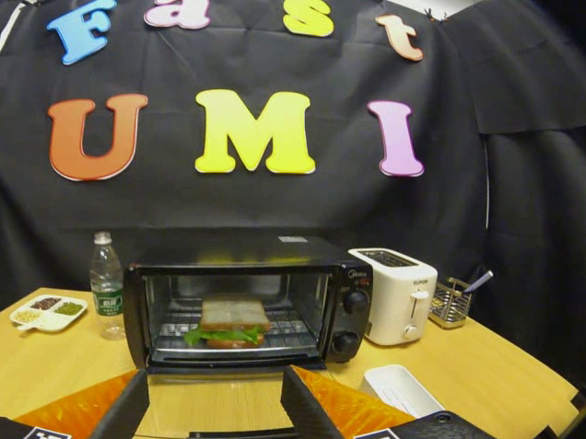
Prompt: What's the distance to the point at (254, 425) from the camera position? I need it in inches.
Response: 10.5 inches

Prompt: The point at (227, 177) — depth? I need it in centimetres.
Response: 77.5 centimetres

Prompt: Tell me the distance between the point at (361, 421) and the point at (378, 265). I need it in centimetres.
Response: 43.3 centimetres

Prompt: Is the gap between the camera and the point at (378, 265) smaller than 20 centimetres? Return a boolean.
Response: false

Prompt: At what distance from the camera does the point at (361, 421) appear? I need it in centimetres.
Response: 8.3 centimetres

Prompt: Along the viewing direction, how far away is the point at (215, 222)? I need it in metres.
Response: 0.769 metres

